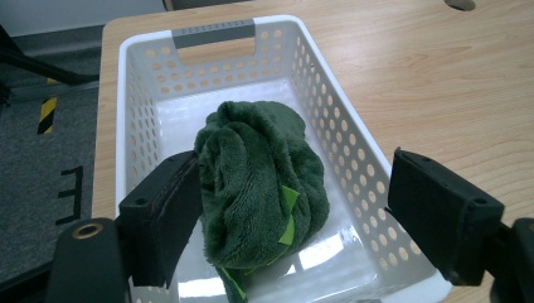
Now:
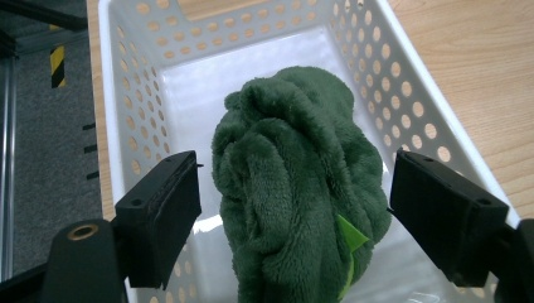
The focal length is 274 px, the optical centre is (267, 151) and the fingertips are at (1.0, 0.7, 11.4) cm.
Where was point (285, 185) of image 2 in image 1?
[242, 153]
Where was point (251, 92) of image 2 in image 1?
[225, 106]
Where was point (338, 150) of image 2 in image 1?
[283, 141]
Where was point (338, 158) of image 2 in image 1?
[282, 146]
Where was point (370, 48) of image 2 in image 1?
[315, 89]
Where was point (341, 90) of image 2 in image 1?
[295, 118]
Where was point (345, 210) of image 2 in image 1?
[287, 183]
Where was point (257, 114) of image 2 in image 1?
[228, 121]
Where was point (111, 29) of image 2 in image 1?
[127, 65]
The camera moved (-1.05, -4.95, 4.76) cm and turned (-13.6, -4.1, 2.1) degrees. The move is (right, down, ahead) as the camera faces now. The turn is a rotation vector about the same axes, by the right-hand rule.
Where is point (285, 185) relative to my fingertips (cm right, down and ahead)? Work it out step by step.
Same point in image 1: (242, 153)
Lens distortion: small
Without the rotation = (242, 153) rotated by (13.6, 4.1, -2.1) degrees = (260, 88)
Shift in y = 88 - 185 = -97 px
Pixels from centre = 88 - 151 = -63 px
Depth = (focal length * move down - pixels from centre * move ahead) / shift = (274 * (-4.95) - (-63) * 4.76) / (-97) = (-1356.3 - (-299.88)) / (-97) = -1056.42 / (-97) = 10.9 cm
Right of the camera = (x - centre x) * depth / focal length = (285 - 267) * 10.9 / 274 = 0.7 cm
Down from the camera = (y - centre y) * depth / focal length = (185 - 151) * 10.9 / 274 = 1.4 cm
From the fingertips = (right, down, depth) - fingertips = (0.7, 1.4, 10.9) - (1.0, 0.7, 11.4) = (-0.3, 0.7, -0.5) cm
If I closed now, would that point be between the fingertips? yes
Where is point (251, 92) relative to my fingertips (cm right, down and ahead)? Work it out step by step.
Same point in image 1: (225, 106)
Lens distortion: small
Without the rotation = (225, 106) rotated by (13.6, 4.1, -2.1) degrees = (240, 37)
Shift in y = 37 - 92 = -55 px
Pixels from centre = 37 - 151 = -114 px
Depth = (focal length * move down - pixels from centre * move ahead) / shift = (274 * (-4.95) - (-114) * 4.76) / (-55) = (-1356.3 - (-542.64)) / (-55) = -813.66 / (-55) = 14.8 cm
Right of the camera = (x - centre x) * depth / focal length = (251 - 267) * 14.8 / 274 = -0.9 cm
Down from the camera = (y - centre y) * depth / focal length = (92 - 151) * 14.8 / 274 = -3.2 cm
From the fingertips = (right, down, depth) - fingertips = (-0.9, -3.2, 14.8) - (1.0, 0.7, 11.4) = (-1.9, -3.9, 3.4) cm
If I closed now, would that point be between the fingertips? no
